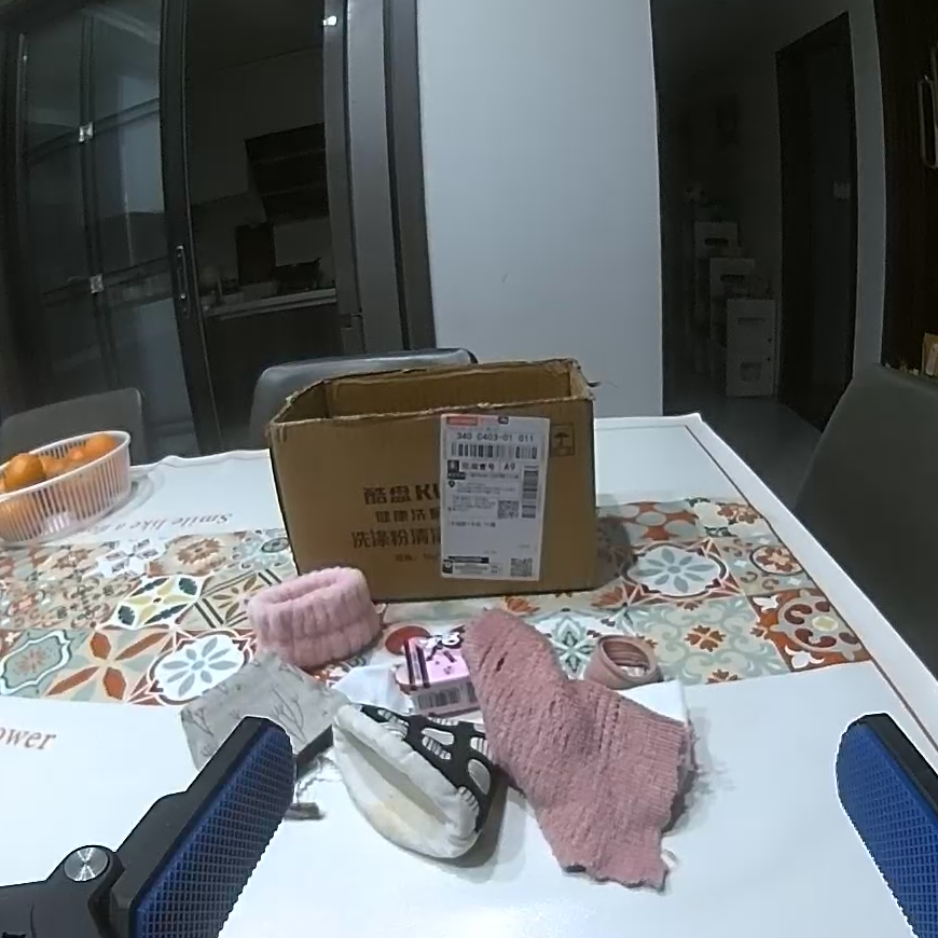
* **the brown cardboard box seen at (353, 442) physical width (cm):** 22.6
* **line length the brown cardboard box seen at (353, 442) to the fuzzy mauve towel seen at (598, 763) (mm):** 269
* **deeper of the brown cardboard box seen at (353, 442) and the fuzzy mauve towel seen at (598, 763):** brown cardboard box
